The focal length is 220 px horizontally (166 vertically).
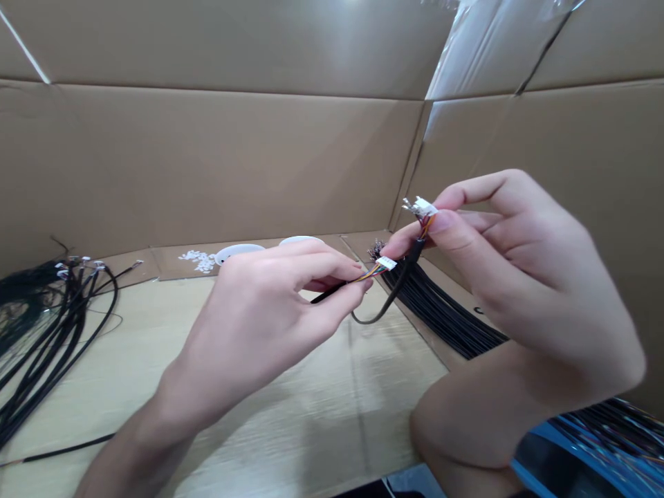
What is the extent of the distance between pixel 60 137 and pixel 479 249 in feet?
2.225

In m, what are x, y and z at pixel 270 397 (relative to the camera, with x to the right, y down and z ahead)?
(-0.083, 0.260, 0.292)

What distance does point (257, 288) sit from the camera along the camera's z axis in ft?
0.314

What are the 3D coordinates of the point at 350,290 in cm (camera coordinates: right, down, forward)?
(1.1, 3.5, 14.5)

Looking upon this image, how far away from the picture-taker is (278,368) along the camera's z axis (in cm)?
10.2

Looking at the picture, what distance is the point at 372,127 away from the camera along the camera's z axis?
0.547 metres

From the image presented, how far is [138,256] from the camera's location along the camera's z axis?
1.771 ft

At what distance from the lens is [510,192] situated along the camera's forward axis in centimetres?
10.9

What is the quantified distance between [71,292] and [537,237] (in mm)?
692

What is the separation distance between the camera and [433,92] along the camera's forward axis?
50.7 cm

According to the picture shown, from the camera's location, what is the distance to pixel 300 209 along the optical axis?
625 millimetres

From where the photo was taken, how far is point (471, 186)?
0.387ft

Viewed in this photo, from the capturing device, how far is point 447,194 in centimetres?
12.4

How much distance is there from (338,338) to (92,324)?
0.429 m

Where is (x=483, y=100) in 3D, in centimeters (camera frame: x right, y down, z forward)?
(26.4, -35.0, 41.4)
